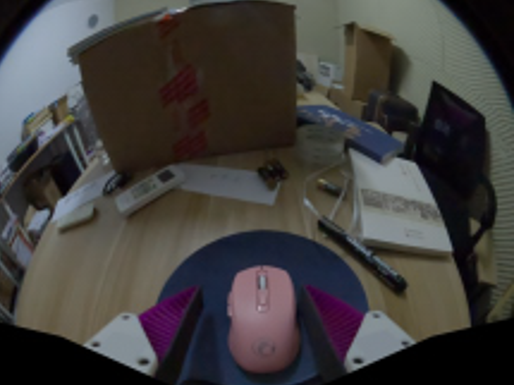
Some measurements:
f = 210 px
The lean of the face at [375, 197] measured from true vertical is 89 deg.
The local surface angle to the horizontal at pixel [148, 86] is 90 deg.
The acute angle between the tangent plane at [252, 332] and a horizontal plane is 12 deg.
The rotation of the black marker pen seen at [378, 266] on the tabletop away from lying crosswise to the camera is 51 deg.
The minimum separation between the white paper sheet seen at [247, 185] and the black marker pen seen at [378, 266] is 3 inches.
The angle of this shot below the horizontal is 40 deg.
